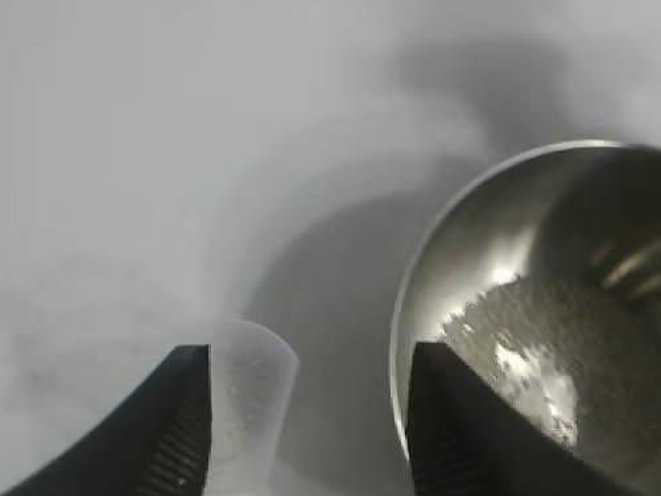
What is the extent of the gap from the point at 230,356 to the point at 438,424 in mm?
281

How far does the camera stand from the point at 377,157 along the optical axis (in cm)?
41.0

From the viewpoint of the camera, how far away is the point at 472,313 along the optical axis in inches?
15.02

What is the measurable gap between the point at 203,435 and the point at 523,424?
0.172ft

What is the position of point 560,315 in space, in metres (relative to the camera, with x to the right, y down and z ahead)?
(0.128, 0.038, 0.385)

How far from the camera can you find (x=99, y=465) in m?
0.081

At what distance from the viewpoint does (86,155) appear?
378 millimetres

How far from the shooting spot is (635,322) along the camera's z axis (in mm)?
387

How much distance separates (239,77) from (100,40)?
0.272ft

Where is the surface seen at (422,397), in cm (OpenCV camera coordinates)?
(1.5, 2.4, 11.3)

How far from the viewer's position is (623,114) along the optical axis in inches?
16.76

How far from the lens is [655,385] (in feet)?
1.238

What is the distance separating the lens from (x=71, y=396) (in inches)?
13.78

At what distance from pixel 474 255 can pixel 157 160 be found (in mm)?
186

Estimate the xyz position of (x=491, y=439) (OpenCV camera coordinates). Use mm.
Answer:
(20, 24, 88)

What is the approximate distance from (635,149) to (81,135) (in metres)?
0.290

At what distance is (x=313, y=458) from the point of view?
367mm
